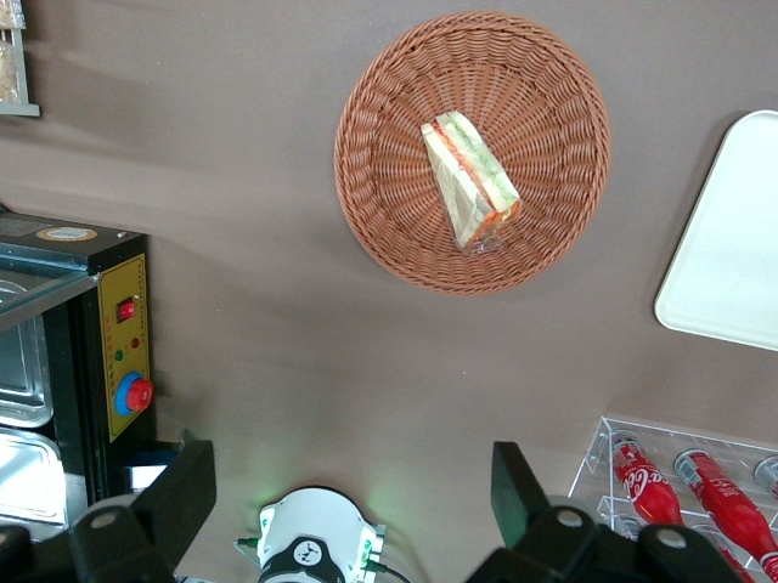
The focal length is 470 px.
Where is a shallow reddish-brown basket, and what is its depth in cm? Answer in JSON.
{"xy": [376, 205], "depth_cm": 56.0}
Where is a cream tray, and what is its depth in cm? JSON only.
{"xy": [728, 256], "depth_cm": 56.4}
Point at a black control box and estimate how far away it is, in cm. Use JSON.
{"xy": [116, 354], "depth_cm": 57.9}
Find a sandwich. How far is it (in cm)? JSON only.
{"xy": [471, 184], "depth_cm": 45.9}
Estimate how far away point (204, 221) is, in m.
0.60
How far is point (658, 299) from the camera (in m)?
0.59
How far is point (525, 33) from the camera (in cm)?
46.7
